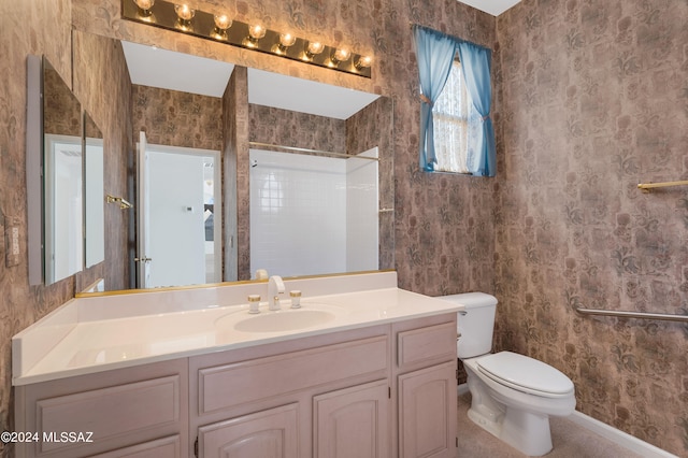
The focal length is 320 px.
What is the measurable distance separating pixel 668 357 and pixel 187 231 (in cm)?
246

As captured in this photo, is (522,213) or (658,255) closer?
(658,255)

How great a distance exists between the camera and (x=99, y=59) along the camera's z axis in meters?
1.37

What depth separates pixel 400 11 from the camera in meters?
2.13

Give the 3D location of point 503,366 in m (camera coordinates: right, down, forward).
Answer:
(0.91, 0.78, 1.85)

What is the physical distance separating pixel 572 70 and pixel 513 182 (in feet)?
2.48

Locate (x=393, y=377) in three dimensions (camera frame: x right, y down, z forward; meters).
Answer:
(0.22, 0.65, 1.41)

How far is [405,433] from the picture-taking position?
144cm

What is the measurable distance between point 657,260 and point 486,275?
3.18ft

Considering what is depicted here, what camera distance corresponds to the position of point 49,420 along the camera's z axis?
2.81 ft

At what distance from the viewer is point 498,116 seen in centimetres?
247

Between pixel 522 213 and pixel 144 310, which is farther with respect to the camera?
pixel 522 213

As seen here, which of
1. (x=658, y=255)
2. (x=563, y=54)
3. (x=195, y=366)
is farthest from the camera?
(x=563, y=54)

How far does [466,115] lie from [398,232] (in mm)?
1020

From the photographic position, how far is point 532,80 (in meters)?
2.24

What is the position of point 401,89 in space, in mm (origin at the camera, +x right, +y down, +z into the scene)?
(381, -922, 2146)

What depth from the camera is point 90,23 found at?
4.55 ft

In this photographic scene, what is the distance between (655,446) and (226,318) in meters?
2.28

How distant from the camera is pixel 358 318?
136 cm

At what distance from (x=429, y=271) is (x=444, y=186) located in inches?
23.8

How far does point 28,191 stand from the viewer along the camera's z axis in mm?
909

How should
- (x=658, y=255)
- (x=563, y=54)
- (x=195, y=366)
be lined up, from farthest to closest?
(x=563, y=54) → (x=658, y=255) → (x=195, y=366)

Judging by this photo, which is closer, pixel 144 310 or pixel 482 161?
pixel 144 310
